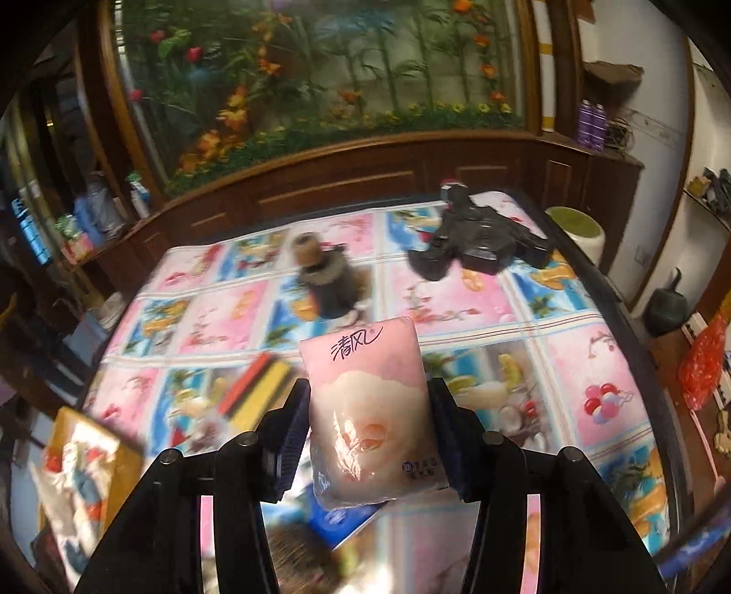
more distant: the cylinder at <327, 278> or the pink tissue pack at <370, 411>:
The cylinder.
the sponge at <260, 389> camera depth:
24 cm.
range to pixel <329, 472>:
10 cm.
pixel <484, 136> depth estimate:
88 cm.
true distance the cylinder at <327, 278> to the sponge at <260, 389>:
12 cm.
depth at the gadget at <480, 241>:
31 cm.
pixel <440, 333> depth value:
27 cm.
